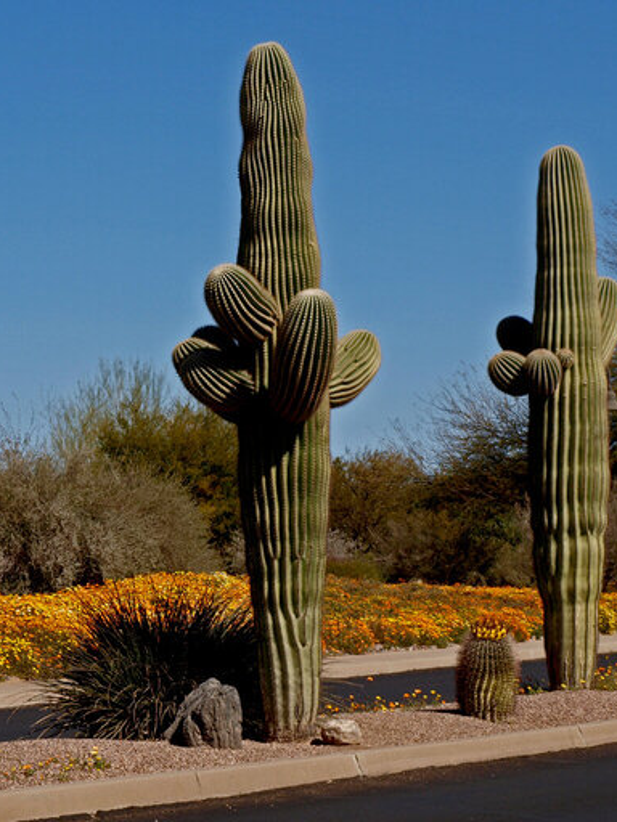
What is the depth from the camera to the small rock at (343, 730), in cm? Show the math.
Edges: (318, 733), (362, 733)
Physical size across the view ≈ 32.9 cm
Apparent size = 362 - 318 = 44 px
Focal length ≈ 1300 px
Depth = focal length · physical size / apparent size = 1300 · 32.9 / 44 = 972.0 cm
